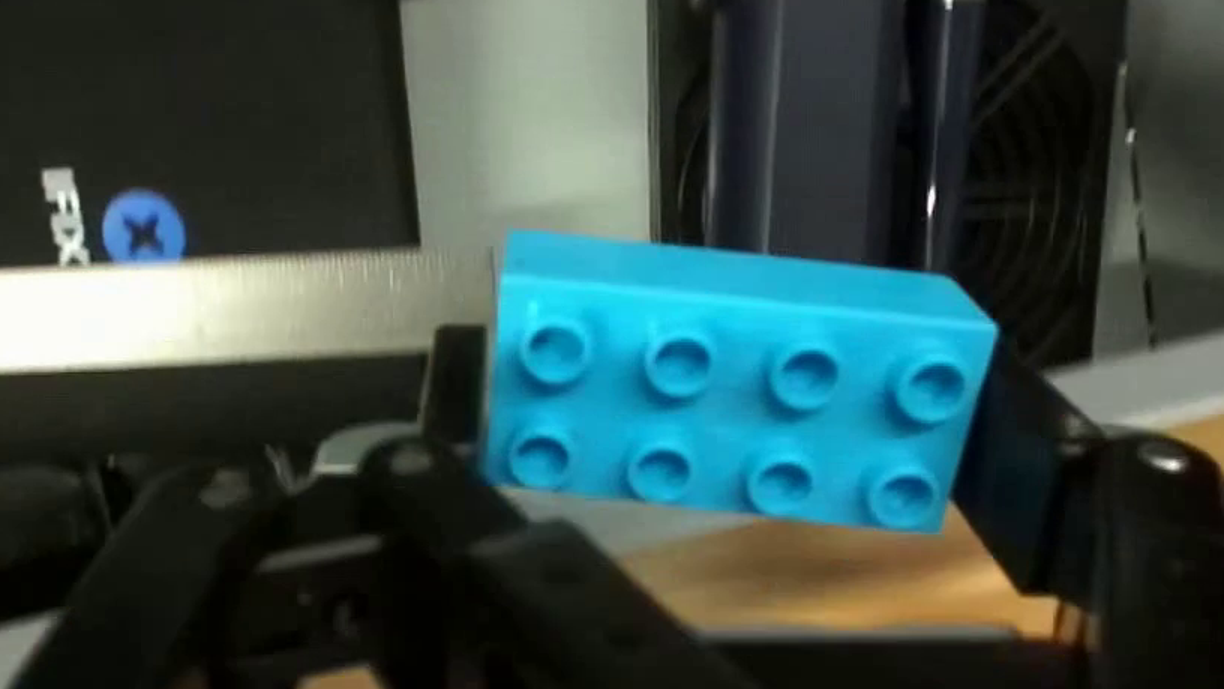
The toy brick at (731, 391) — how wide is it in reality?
about 0.036 meters
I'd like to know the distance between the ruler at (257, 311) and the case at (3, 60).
about 0.086 meters
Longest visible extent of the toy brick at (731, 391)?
about 0.065 meters
